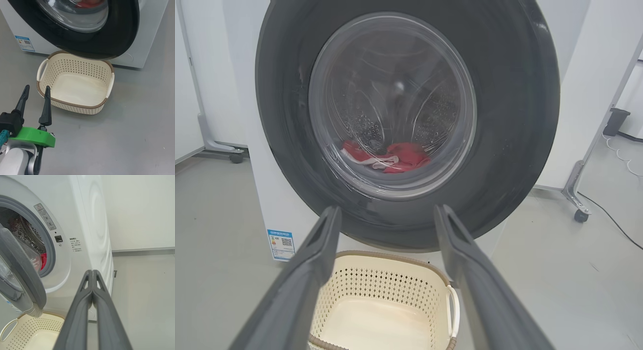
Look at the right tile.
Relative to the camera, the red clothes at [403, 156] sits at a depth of 56.5 centimetres.
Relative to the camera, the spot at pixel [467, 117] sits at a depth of 46.1 centimetres.
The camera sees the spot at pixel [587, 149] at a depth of 114.3 centimetres.
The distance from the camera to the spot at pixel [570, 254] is 91.9 centimetres.
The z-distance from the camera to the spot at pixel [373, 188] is 50.7 centimetres.
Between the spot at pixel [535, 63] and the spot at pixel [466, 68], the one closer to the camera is the spot at pixel [535, 63].
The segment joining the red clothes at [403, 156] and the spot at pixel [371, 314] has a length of 39.8 centimetres.
